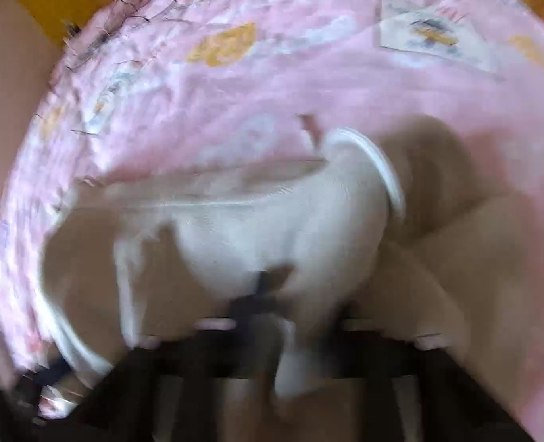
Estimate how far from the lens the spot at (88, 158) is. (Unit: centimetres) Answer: 29.7 centimetres
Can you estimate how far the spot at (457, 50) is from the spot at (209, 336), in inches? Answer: 15.4 inches
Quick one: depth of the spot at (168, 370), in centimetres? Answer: 6.1 centimetres
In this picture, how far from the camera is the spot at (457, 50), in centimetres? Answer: 18.9 centimetres
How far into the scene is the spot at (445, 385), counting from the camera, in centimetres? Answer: 4.4 centimetres
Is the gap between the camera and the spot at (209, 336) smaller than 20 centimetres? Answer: yes
